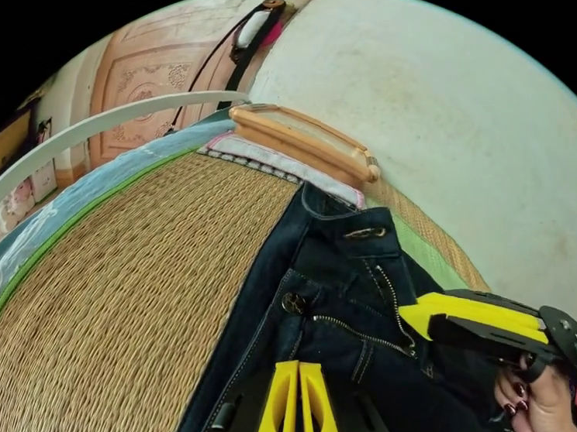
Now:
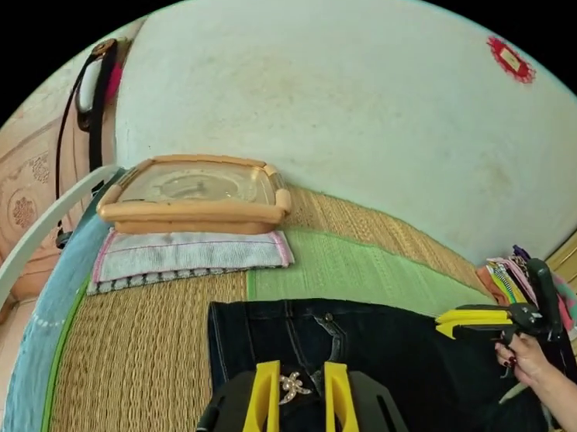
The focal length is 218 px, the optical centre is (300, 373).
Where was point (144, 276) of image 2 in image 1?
[249, 160]
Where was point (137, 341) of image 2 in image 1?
[224, 187]
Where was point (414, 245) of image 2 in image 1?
[466, 270]
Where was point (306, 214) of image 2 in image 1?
[386, 198]
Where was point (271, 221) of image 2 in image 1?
[360, 175]
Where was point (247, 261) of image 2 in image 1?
[330, 188]
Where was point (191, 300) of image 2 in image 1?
[277, 188]
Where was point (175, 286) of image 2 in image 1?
[268, 177]
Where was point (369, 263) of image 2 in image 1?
[424, 252]
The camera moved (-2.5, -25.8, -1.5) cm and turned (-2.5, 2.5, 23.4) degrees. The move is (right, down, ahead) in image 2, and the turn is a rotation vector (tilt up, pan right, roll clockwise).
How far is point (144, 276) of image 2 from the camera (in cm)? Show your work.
In image 1: (249, 160)
Lens distortion: too large to triangulate
Depth by eye: about 38.2 cm
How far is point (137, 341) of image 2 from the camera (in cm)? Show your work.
In image 1: (224, 187)
Lens distortion: too large to triangulate
Depth by eye: about 34.4 cm
